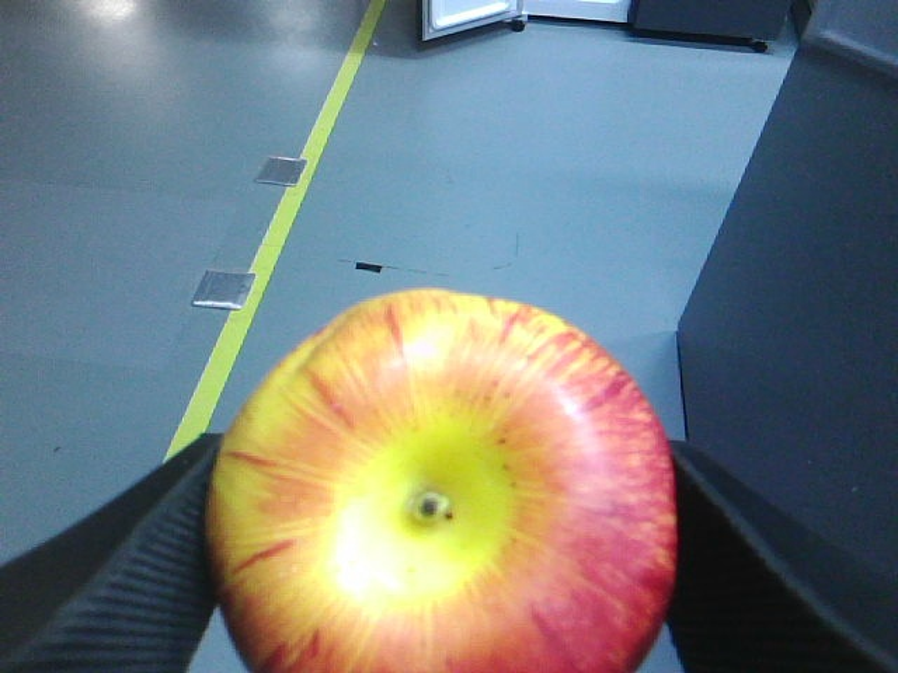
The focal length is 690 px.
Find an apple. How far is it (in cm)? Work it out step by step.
Position in the image: (441, 491)
Edges: (212, 480), (672, 480)
Span in the image = 672 − 212 = 460 px
Physical span ≈ 7.2 cm
Distance = focal length × physical span / span in the image = 690 × 7.2 / 460 = 10.8 cm
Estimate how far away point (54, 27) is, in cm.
245.3
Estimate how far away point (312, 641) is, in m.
0.095
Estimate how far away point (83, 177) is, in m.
1.916
